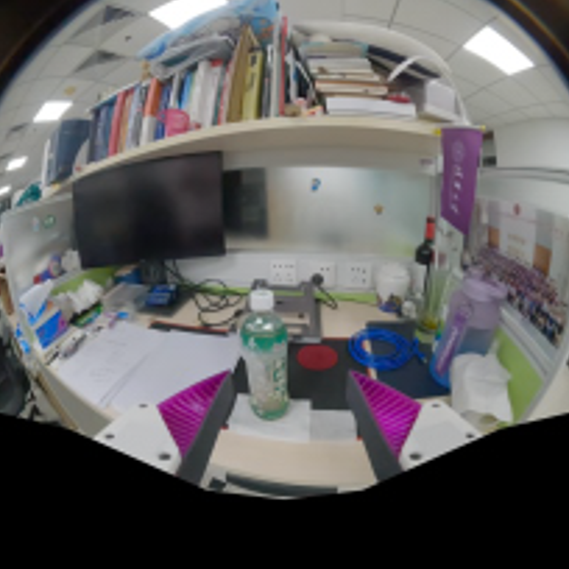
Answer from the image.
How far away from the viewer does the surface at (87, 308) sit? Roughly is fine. 62 cm
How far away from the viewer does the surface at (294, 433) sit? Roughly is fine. 33 cm
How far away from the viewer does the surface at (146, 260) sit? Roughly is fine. 71 cm
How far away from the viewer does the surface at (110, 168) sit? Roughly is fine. 56 cm
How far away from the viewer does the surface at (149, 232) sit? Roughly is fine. 68 cm
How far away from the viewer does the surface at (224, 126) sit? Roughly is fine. 42 cm
